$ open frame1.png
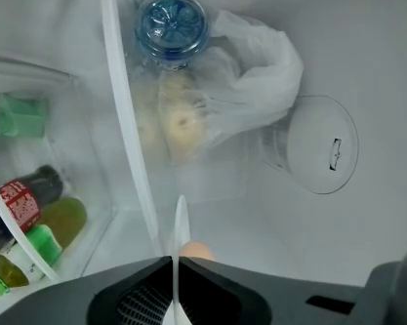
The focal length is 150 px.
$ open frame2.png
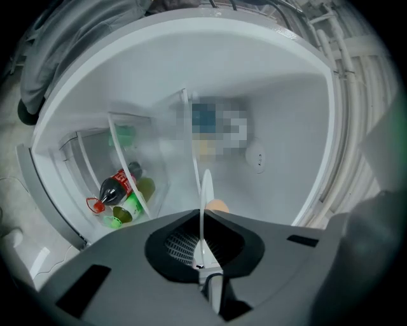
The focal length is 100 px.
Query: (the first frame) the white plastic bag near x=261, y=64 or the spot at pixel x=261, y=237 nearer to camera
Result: white plastic bag near x=261, y=64
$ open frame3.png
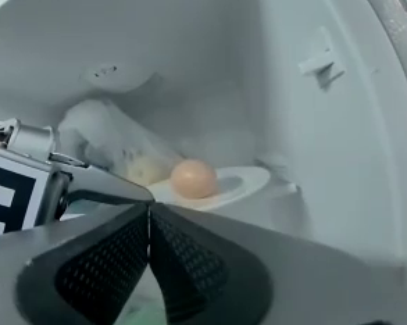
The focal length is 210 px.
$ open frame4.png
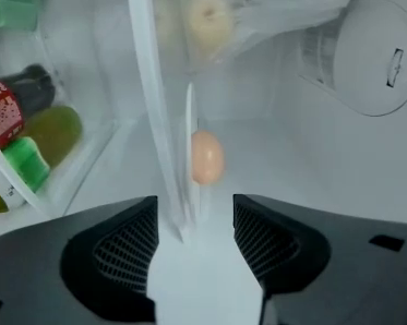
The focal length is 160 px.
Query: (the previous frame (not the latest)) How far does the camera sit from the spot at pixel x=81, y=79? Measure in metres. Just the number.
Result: 0.274
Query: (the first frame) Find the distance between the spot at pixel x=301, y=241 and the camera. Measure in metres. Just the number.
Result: 0.209
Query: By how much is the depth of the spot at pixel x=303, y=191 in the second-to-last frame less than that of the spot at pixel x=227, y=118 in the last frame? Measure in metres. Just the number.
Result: 0.176
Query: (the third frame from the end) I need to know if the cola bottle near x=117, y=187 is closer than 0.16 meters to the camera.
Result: No
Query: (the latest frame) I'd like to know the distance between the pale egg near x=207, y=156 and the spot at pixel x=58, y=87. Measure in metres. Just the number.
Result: 0.390
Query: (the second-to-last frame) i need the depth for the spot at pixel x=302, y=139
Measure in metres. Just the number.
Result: 0.185
